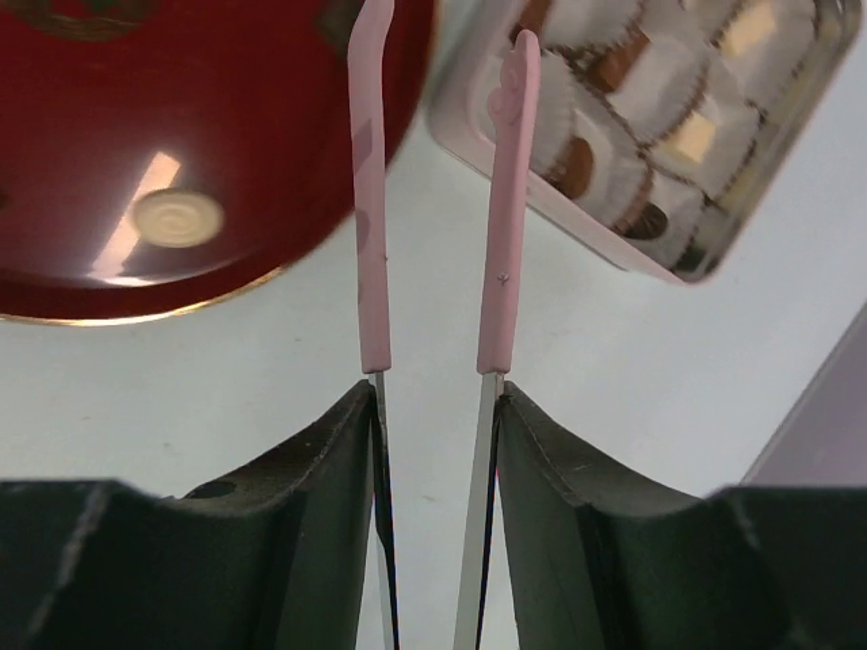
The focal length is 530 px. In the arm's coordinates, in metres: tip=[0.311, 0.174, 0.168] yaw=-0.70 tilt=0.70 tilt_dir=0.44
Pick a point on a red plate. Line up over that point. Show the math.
Red plate: at (214, 100)
Going straight down, the gripper lands at: (345, 291)
Offset right in the picture ≈ -0.056 m
Offset up in the picture ≈ 0.094 m
Picture right, in the arm's axes = (cos(yaw), sin(yaw)) = (cos(-0.70), sin(-0.70)) = (0.765, -0.644)
Picture up, in the arm's axes = (-sin(yaw), cos(yaw)) = (0.644, 0.765)
Move = offset right * picture right + offset up * picture up = -0.056 * (0.765, -0.644) + 0.094 * (0.644, 0.765) = (0.018, 0.108) m
New position = tip + move = (0.311, 0.174) + (0.018, 0.108) = (0.329, 0.282) m
Distance to move = sqrt(0.018^2 + 0.108^2) = 0.109 m
Lined up to begin with (within 0.02 m)? 0.109 >= 0.02, so no
